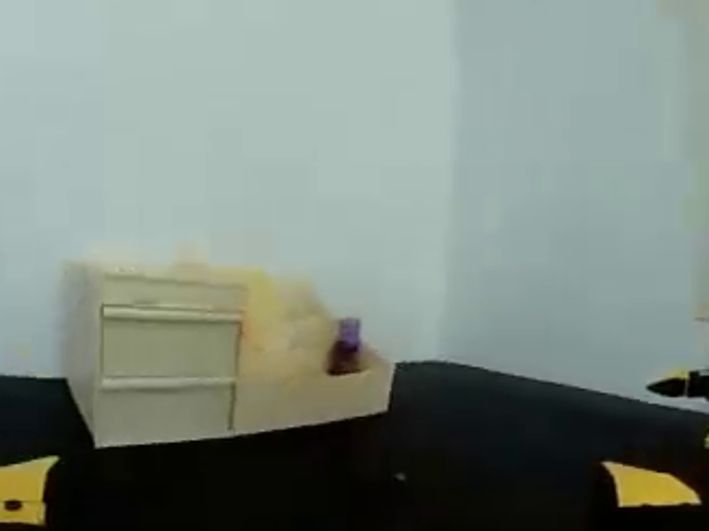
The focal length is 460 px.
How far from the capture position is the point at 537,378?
31.30 inches

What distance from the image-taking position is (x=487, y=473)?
1.188 feet

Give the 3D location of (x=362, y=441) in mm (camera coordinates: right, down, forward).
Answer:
(9, 173, 427)

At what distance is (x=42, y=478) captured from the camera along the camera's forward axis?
0.083 metres

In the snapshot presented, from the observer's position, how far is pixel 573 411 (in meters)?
0.575

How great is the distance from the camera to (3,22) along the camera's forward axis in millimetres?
364

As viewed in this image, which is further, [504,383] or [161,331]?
[504,383]

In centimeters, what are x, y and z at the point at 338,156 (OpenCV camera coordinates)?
(-2.5, -17.8, 73.4)

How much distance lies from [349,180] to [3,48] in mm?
561

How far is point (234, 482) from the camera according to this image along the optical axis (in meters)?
0.303

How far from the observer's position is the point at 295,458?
14.47 inches

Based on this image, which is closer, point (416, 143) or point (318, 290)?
point (318, 290)

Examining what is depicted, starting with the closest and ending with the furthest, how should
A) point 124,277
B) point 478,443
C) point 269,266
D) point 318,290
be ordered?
point 124,277 < point 478,443 < point 269,266 < point 318,290

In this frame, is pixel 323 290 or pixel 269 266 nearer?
pixel 269 266

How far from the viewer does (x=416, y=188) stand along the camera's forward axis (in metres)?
0.867

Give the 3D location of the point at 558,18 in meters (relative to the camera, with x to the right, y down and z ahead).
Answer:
(0.426, -0.500, 0.770)

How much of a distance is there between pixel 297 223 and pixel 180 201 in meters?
0.191

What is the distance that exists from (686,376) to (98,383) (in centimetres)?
60.9

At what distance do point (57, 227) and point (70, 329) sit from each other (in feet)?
0.414

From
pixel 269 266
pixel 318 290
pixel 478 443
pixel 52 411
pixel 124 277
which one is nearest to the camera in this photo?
pixel 124 277

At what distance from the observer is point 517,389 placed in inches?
27.96

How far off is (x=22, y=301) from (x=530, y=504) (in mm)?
554

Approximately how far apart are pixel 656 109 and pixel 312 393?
0.725 metres
